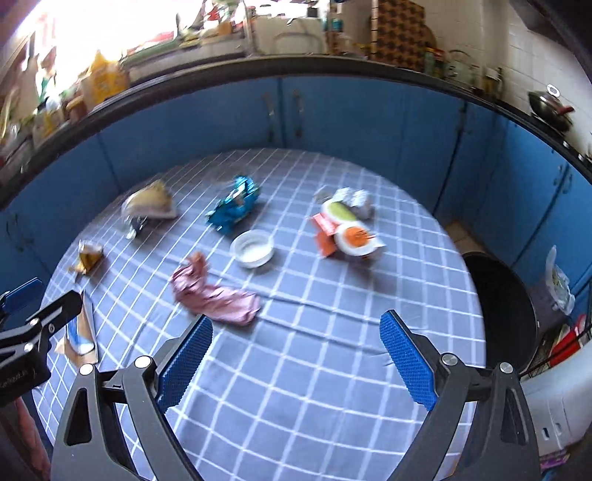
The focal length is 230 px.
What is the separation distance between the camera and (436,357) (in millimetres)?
68

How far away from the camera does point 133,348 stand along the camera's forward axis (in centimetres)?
15.4

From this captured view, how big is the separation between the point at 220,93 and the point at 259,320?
0.40m

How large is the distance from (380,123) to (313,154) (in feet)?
0.96

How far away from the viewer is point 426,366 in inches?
2.53

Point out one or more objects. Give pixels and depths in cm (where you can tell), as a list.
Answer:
- pink wrapper [215,292]: 19.0 cm
- orange cup [348,233]: 18.8 cm
- white lid [254,248]: 22.8 cm
- black bin [503,315]

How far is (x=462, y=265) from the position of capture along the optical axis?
0.668 ft

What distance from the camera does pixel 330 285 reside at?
0.652 ft

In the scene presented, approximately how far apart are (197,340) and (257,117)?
0.44m

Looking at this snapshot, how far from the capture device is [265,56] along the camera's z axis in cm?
34.4

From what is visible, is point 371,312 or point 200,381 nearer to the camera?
point 200,381

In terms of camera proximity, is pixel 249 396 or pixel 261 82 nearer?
pixel 249 396

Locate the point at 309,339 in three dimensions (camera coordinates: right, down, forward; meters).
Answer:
(0.011, 0.068, 0.166)

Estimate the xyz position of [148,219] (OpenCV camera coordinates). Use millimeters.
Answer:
(-212, -45, 277)

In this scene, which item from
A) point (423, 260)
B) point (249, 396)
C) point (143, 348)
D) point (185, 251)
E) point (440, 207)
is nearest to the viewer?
point (249, 396)

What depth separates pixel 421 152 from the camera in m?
0.65

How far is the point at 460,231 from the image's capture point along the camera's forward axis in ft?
3.64

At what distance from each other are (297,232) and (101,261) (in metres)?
0.27
